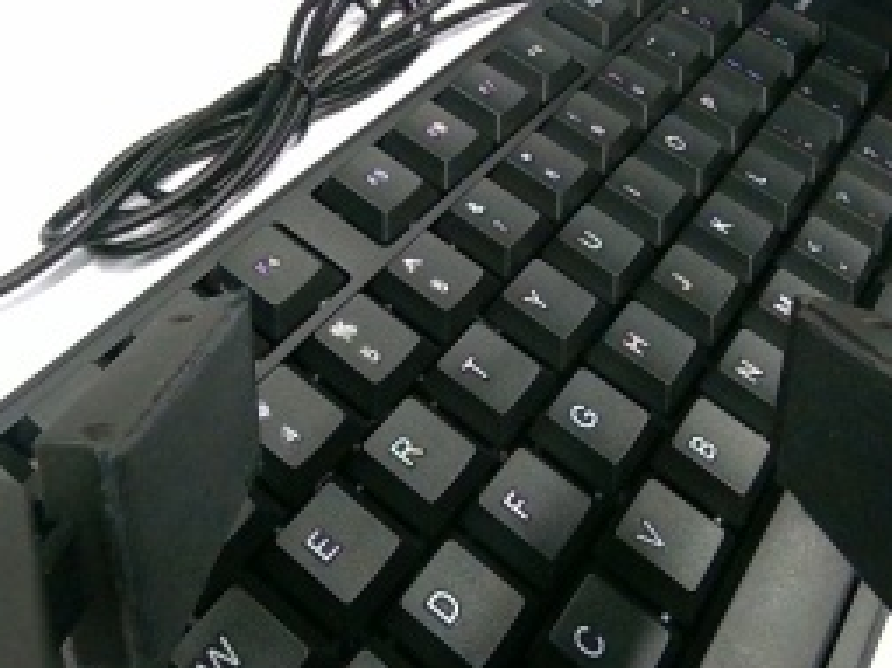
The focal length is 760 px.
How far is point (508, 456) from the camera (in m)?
0.13
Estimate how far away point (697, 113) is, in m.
0.18
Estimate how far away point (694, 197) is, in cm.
16.5
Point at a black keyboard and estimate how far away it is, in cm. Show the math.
Pixel: (617, 278)
Opposite edges: (430, 82), (866, 659)
Size in the image = sqrt((866 - 430)^2 + (659 - 82)^2) = 723 px
Real size ≈ 13.8 cm
Depth = focal length * real size / size in the image = 760 * 13.8 / 723 = 14.5 cm
